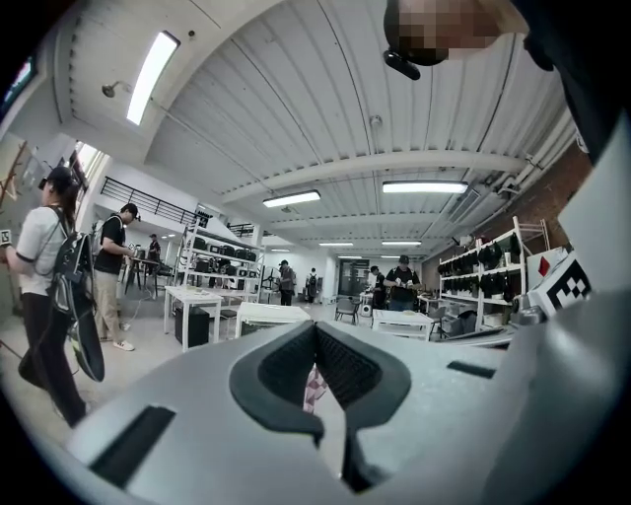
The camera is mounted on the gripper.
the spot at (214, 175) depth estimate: 238.7 cm
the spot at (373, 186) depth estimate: 249.4 cm
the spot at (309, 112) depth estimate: 128.4 cm
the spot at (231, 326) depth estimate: 253.7 cm
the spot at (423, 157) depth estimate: 147.3 cm
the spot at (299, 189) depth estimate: 287.2 cm
